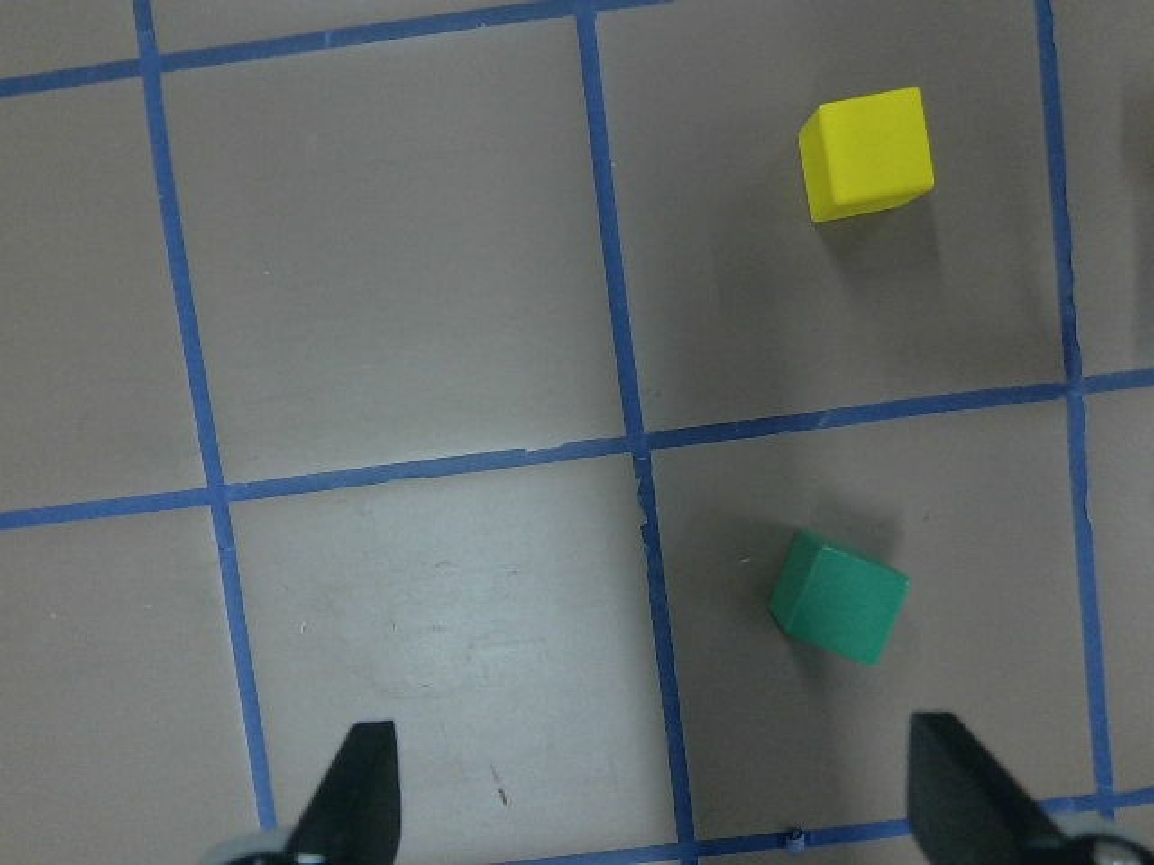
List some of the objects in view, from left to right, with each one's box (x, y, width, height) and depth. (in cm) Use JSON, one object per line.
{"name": "green cube", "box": [770, 530, 139, 135], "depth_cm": 41.9}
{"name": "yellow cube", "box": [799, 86, 135, 137], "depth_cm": 40.3}

